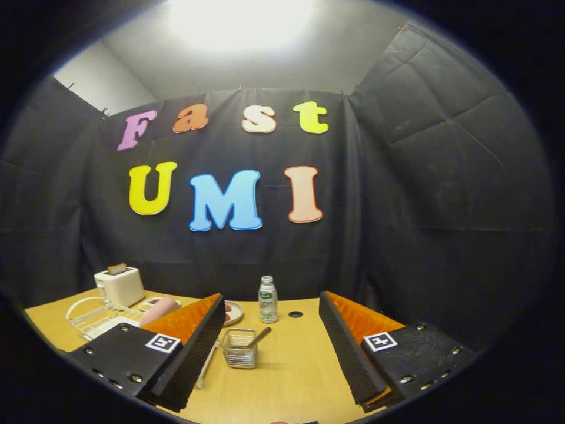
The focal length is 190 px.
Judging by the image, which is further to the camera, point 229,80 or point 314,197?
point 229,80

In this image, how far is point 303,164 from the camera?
3.014 feet

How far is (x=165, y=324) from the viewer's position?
0.078 meters

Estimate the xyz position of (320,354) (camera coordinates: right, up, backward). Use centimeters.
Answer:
(9.8, -39.2, -33.7)

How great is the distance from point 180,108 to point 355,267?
1.453m

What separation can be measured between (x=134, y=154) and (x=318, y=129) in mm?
1074

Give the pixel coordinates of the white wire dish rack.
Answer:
(96,318)

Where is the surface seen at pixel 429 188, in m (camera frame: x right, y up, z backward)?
(0.508, 0.098, -0.522)

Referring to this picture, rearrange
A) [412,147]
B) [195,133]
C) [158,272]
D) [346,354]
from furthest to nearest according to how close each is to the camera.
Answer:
[195,133]
[158,272]
[412,147]
[346,354]

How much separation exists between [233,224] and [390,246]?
68.8 cm

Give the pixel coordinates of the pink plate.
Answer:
(159, 310)

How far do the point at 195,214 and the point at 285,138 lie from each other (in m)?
0.624

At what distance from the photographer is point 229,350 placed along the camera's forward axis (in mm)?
284

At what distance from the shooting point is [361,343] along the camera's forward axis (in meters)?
0.065

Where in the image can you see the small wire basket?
(239, 348)

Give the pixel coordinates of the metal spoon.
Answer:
(259, 337)

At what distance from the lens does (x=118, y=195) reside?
2.577ft

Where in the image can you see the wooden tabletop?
(293, 377)

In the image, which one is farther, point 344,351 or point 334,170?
point 334,170

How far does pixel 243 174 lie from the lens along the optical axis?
35.18 inches

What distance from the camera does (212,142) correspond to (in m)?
0.905

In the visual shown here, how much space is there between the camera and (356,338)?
0.239 ft
